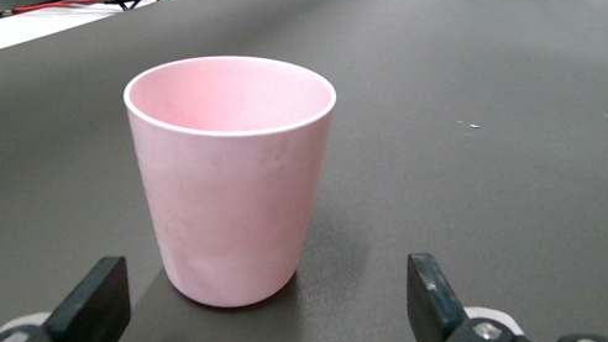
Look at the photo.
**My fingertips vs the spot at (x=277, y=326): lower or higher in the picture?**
Higher

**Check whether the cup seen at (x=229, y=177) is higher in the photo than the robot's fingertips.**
Yes

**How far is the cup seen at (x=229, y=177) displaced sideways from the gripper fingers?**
Left by 1.2 centimeters

